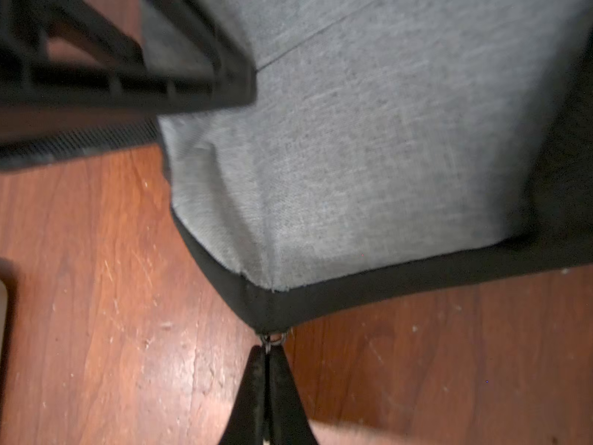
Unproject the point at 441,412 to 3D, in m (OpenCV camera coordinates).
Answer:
(0.054, 0.067, 0.100)

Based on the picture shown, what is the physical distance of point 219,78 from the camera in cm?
7.7

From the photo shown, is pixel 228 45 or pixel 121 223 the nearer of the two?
pixel 228 45

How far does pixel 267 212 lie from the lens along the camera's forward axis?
9.1cm

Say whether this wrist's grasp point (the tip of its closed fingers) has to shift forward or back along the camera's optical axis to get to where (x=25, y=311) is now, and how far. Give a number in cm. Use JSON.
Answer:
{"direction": "forward", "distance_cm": 2.3}

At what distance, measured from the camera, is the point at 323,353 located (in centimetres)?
10.4

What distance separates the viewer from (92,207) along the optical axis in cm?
11.6

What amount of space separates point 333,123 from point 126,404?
0.147m

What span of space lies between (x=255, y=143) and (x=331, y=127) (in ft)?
0.086

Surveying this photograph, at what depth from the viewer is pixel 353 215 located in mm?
85

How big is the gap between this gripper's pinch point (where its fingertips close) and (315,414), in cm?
2.9

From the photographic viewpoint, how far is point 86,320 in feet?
0.376

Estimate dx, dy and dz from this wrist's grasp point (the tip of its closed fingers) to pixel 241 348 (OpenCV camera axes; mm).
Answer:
(-16, 1, 12)

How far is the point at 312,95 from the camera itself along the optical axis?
0.080 m

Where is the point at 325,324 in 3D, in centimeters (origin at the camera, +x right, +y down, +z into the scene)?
(1.1, 3.9, 10.3)

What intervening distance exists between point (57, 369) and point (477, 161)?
0.195m

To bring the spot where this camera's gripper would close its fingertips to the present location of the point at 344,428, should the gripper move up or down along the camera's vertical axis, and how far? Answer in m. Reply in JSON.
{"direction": "down", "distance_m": 0.027}

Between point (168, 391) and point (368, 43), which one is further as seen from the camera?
point (168, 391)

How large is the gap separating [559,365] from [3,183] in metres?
0.264

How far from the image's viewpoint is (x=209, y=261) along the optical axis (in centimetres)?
9.9

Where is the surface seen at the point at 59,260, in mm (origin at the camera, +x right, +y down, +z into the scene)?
(-123, 18, 117)

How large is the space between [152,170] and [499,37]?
0.130 metres

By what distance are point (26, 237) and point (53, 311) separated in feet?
0.131

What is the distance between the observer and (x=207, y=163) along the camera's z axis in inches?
3.69
